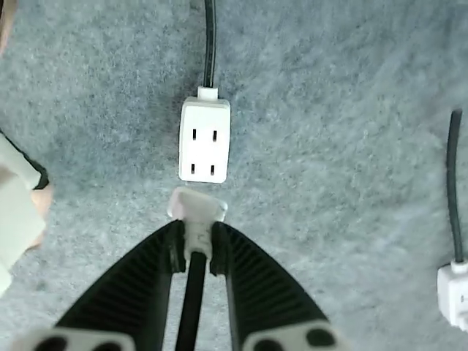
Query: How wide is the outlet block where the fingers would close on it?
A) 55 mm
B) 9 mm
C) 16 mm
D) 30 mm
Result: D
Query: Need the outlet block's length.
A) 57 mm
B) 84 mm
Result: A
Query: Range to the outlet block?
A) 198 mm
B) 93 mm
C) 43 mm
Result: A
